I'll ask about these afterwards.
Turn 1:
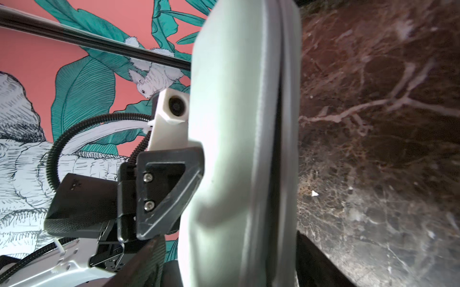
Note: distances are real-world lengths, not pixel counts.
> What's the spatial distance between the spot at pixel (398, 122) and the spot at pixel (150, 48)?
approx. 84.3 cm
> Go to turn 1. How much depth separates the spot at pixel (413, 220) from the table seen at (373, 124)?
approx. 2.2 cm
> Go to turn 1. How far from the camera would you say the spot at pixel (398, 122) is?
approx. 12.1 cm
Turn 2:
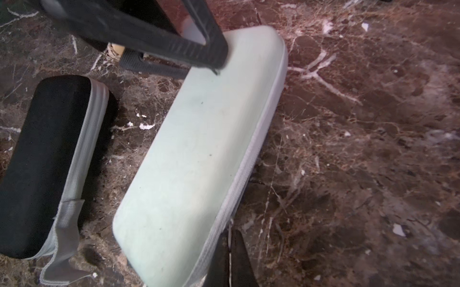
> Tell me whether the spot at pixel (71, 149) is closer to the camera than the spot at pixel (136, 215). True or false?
false
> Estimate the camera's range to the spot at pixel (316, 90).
approx. 14.5 cm
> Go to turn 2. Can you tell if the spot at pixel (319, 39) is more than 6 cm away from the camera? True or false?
true
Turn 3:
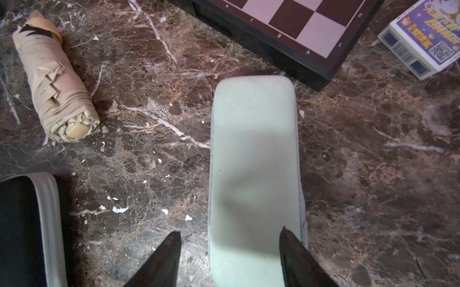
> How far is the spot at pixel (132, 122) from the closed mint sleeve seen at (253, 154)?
approx. 16.3 cm
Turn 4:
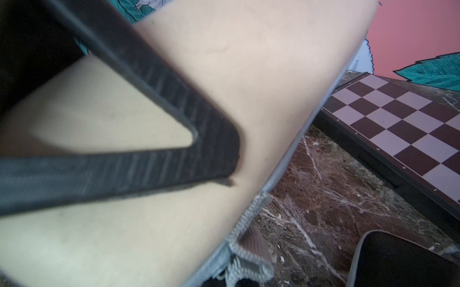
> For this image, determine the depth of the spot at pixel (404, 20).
approx. 30.2 cm
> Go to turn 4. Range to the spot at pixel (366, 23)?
approx. 7.3 cm
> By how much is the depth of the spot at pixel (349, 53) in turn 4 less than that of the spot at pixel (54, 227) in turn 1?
7.0 cm
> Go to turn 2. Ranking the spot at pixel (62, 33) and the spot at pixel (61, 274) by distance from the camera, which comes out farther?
the spot at pixel (62, 33)
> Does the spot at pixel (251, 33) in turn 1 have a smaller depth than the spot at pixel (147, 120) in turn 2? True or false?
true
